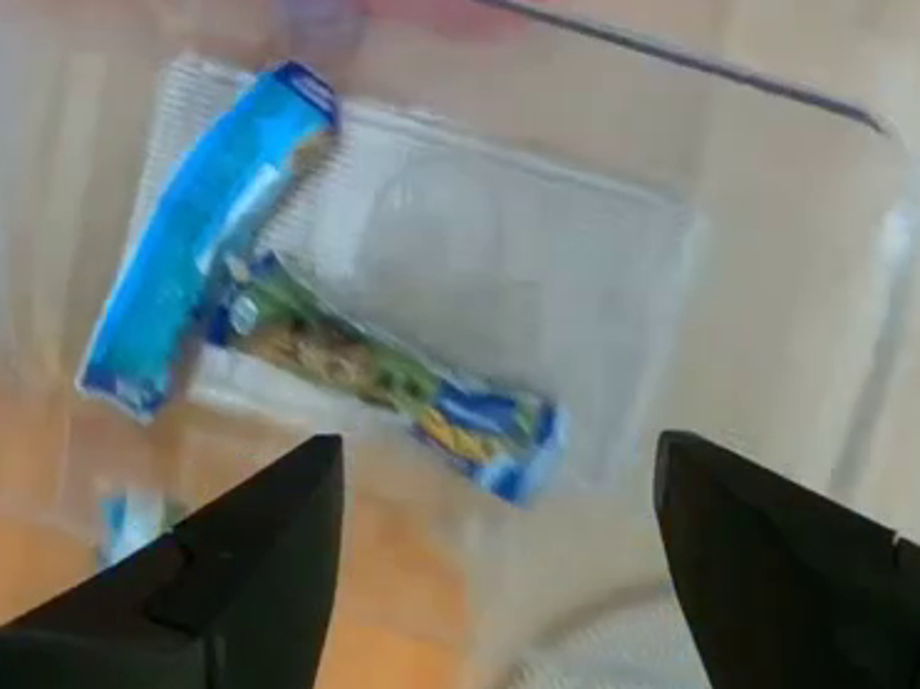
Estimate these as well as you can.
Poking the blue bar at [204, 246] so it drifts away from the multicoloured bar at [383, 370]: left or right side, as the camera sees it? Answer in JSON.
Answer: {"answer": "right"}
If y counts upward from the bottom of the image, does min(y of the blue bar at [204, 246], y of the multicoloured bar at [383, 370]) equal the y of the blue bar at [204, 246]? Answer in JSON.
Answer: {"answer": "no"}
